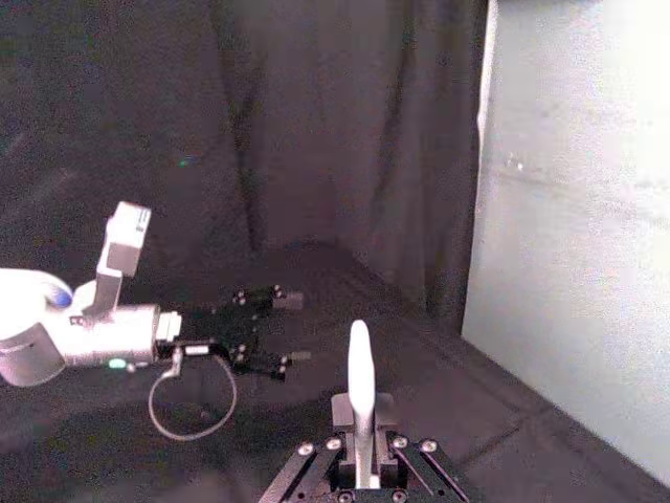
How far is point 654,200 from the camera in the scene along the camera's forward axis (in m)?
0.59

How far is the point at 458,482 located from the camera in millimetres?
111

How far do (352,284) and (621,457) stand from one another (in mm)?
450

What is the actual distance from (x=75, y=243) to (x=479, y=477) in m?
0.75

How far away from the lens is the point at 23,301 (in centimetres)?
36.6

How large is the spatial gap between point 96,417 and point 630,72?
2.739 ft

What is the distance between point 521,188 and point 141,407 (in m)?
0.73

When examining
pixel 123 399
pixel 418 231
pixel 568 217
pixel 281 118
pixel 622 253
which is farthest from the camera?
pixel 418 231

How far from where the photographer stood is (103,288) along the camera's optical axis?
33.5 centimetres

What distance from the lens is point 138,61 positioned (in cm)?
67.2

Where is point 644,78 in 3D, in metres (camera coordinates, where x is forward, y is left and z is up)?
(0.575, -0.436, 0.245)

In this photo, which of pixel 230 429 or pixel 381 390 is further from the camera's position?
pixel 381 390

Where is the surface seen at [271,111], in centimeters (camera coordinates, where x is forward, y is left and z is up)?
(78.1, 11.9, 26.7)

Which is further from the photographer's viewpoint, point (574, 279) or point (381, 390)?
point (574, 279)

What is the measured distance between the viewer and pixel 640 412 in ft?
2.22

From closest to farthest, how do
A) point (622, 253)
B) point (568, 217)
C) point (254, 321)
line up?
point (254, 321) < point (622, 253) < point (568, 217)

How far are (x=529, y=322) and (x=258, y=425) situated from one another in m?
0.62

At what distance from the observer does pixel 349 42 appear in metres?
0.76

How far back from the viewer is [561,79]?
26.61 inches

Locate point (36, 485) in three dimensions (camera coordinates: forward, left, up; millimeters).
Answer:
(387, 282, -221)

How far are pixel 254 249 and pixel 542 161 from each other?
1.945ft

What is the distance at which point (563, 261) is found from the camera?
2.432 ft
